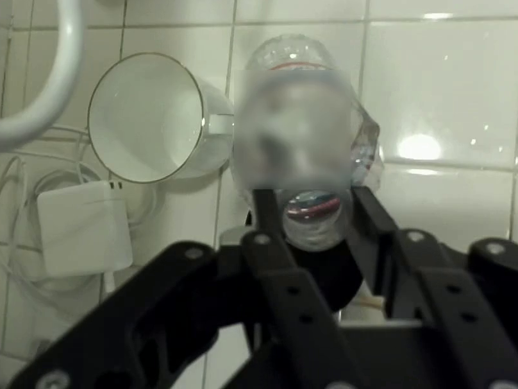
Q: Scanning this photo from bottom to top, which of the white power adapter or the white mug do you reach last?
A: the white mug
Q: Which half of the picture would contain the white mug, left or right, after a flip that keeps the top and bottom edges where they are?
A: right
